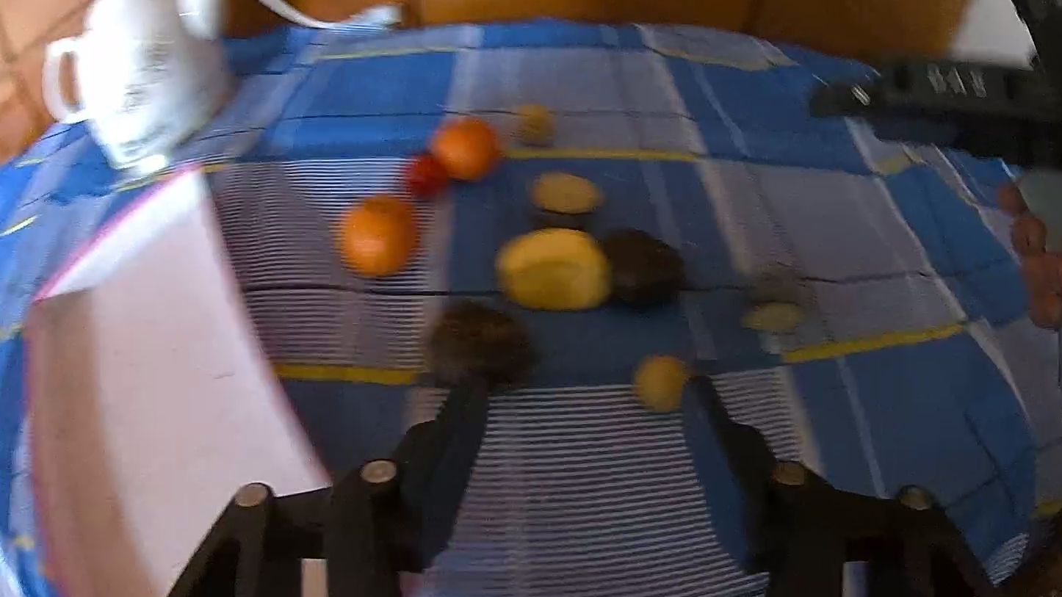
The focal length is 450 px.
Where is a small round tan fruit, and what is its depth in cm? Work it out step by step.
Pixel: (659, 381)
Opposite edges: (650, 409), (668, 356)
Span in pixels = √((668 − 650)² + (409 − 356)²) = 56 px
Physical span ≈ 2.4 cm
Distance = focal length × physical span ÷ span in pixels = 450 × 2.4 ÷ 56 = 19.3 cm
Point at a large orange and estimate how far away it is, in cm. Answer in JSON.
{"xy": [467, 145], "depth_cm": 24.4}
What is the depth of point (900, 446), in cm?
18.0
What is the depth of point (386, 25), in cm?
38.8
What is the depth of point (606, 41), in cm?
38.9
